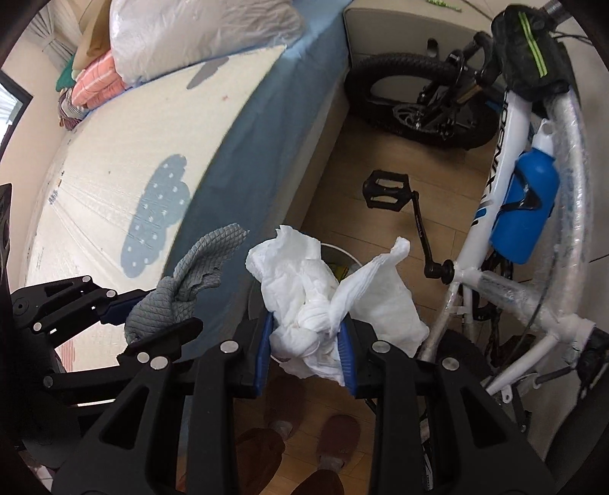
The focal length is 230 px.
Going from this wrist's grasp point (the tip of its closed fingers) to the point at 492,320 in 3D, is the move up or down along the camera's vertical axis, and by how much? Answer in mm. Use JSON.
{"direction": "down", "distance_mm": 96}

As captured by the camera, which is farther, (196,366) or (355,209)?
(355,209)

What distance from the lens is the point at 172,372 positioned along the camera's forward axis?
62 millimetres

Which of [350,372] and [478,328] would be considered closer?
[350,372]

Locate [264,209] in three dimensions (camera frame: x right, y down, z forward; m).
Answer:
(-0.066, -0.059, 0.380)

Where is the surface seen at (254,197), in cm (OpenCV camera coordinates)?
(-7.5, -7.1, 33.7)

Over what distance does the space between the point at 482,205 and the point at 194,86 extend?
50.2 centimetres

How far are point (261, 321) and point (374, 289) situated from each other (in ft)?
0.190

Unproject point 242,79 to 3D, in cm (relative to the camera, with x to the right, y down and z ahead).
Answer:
(-8.8, -23.1, 26.1)

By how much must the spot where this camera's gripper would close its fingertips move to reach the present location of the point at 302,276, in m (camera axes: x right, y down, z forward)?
(-0.002, -0.022, -0.022)

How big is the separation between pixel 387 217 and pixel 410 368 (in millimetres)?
655

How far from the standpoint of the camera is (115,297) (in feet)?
0.365

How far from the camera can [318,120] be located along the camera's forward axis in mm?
458

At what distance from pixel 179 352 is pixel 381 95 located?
70.6cm

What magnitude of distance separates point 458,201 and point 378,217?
27.8 centimetres

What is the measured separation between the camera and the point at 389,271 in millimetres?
118

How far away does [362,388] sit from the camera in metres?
0.064

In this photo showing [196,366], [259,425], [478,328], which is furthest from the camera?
[259,425]

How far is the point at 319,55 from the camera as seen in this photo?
356mm

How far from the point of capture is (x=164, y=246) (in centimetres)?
21.1

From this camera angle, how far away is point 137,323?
107 mm

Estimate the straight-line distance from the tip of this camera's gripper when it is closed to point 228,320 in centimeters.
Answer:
29.9

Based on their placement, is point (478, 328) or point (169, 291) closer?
point (169, 291)

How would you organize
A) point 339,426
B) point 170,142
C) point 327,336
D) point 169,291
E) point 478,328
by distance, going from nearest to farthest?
point 327,336 → point 169,291 → point 170,142 → point 478,328 → point 339,426

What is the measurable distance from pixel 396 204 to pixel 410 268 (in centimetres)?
26.6

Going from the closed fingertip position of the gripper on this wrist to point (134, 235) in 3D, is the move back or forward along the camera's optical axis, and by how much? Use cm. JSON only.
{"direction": "forward", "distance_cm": 10.4}

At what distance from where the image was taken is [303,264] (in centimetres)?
11.1
